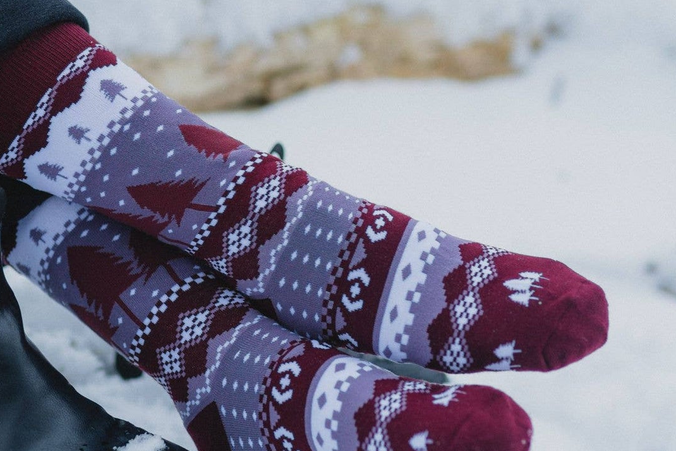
(1) Quick one: the ribbed sock cuff at (14, 90) or the burgundy sock toe at (437, 436), which is farther out from the camera?
A. the ribbed sock cuff
B. the burgundy sock toe
Solution: A
(2) distance from camera to the patterned knee-high sock at (267, 217)?
A. 148.5 centimeters
B. 69.9 centimeters
Solution: B
(3) Camera-to-pixel (215, 338) range?
A. 70.0 centimeters
B. 147.5 centimeters
Solution: A
(4) What's the 3D distance the burgundy sock toe at (437, 436) to the patterned knee-high sock at (267, 217)?
A. 39.0 centimeters
B. 8.5 centimeters
C. 4.0 centimeters
D. 18.2 centimeters
Solution: D
(5) What distance separates the ribbed sock cuff at (14, 90) from pixel (203, 381)?
A. 21.7 centimeters
B. 45.1 centimeters
C. 10.5 centimeters
Solution: A
